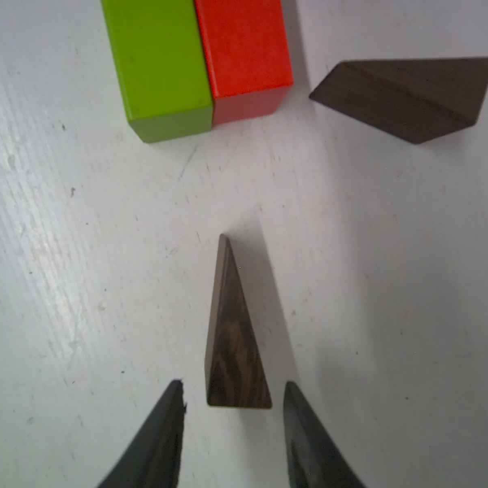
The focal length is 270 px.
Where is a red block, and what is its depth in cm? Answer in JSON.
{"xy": [241, 26], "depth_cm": 9.6}
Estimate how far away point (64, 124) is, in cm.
11.8
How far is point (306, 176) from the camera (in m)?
0.13
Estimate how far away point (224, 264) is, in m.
0.11
